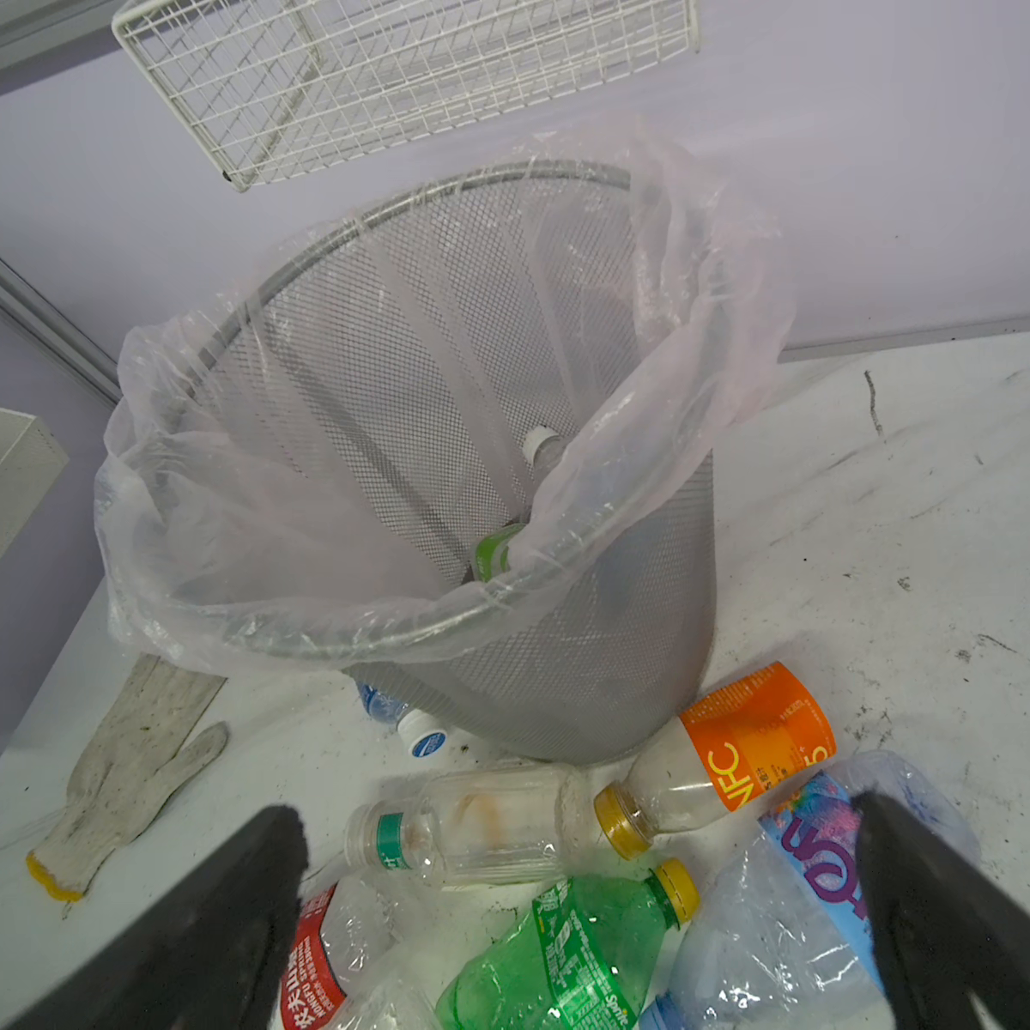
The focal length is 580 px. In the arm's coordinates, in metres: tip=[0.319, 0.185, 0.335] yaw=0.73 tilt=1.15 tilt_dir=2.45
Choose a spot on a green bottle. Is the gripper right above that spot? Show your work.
Green bottle: pixel (566, 974)
Spot straight below the gripper: (730, 927)
Gap right in the picture ≈ -0.086 m
Gap up in the picture ≈ -0.018 m
Picture right, in the arm's axes = (cos(yaw), sin(yaw)) = (cos(0.73), sin(0.73)) = (0.745, 0.667)
Picture up, in the arm's axes = (-sin(yaw), cos(yaw)) = (-0.667, 0.745)
Move = gap right × picture right + gap up × picture up = -0.086 × (0.745, 0.667) + (-0.018) × (-0.667, 0.745) = (-0.052, -0.071) m
Goal = tip + move = (0.319, 0.185) + (-0.052, -0.071) = (0.267, 0.114) m
Length of the move = √((-0.052)² + (-0.071)²) = 0.088 m
Lined up (within 0.02 m)? 0.088 ≥ 0.02, so no
